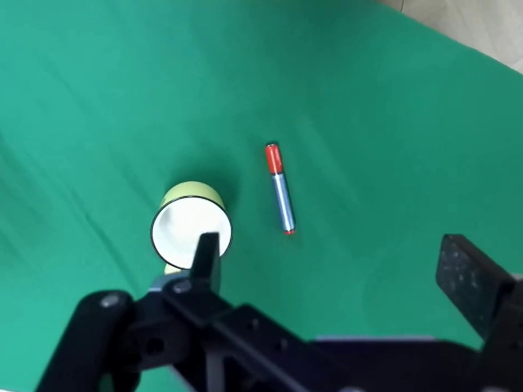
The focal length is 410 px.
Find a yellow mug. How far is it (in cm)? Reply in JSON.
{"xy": [190, 214], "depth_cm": 55.4}
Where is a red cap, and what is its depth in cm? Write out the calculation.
Location: (272, 148)
Opposite edges: (271, 144), (277, 173)
Apparent size = sqrt((277 - 271)^2 + (173 - 144)^2) = 30 px
Actual size ≈ 4.0 cm
Depth = focal length * actual size / apparent size = 410 * 4.0 / 30 = 54.7 cm
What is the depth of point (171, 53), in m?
0.490
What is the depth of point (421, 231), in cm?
62.1
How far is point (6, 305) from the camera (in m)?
0.563
